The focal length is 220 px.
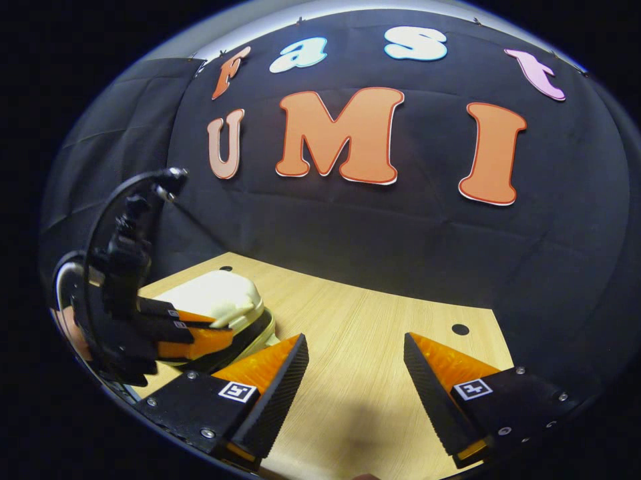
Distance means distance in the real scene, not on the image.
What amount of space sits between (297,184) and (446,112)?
449 millimetres

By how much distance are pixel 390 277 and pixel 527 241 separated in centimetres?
41.2

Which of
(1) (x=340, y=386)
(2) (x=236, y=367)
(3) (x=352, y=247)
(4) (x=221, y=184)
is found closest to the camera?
(2) (x=236, y=367)

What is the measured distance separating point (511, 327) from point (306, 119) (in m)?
0.954

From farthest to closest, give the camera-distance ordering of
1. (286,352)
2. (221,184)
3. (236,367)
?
(221,184) > (286,352) > (236,367)

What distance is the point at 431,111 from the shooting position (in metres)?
0.377

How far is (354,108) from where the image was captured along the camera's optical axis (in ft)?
1.475

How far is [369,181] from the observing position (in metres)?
0.514

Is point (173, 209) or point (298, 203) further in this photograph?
point (173, 209)

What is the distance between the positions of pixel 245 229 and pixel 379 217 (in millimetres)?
497

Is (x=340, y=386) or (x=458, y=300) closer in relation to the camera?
(x=340, y=386)

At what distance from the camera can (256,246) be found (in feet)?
2.642

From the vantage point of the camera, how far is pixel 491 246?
16.98 inches

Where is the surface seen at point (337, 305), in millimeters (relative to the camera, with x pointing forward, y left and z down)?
(591, -46, 205)

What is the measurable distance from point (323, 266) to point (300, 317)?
0.216 metres

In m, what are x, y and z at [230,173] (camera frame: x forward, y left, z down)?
(0.718, 0.330, -0.276)

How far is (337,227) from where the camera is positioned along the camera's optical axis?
2.004 feet

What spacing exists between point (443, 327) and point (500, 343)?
0.566 feet

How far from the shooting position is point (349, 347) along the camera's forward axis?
0.424 m

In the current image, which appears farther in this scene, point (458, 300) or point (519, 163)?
point (458, 300)

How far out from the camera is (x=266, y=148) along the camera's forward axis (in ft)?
2.009

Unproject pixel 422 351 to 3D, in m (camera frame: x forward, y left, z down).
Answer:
(0.106, -0.060, 0.075)

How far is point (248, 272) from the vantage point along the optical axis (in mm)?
781
